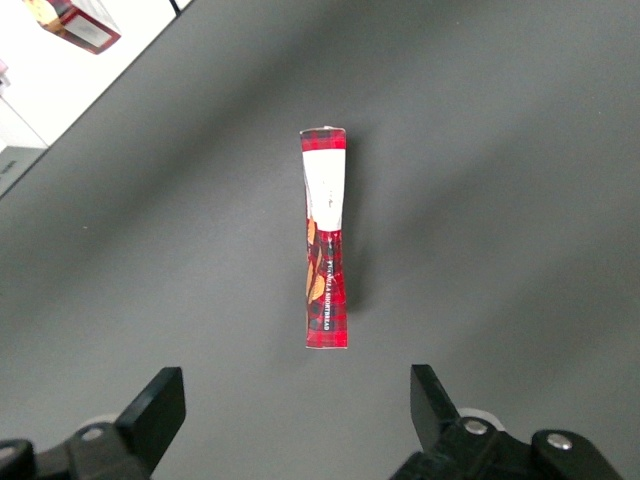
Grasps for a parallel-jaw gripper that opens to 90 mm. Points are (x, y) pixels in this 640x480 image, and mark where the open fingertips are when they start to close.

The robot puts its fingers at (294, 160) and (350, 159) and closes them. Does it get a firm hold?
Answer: No

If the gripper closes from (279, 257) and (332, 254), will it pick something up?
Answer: No

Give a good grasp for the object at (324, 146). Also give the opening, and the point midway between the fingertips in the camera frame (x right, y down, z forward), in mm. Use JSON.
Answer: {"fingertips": [[297, 240], [351, 239]], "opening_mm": 54, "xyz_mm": [1, -6, 385]}

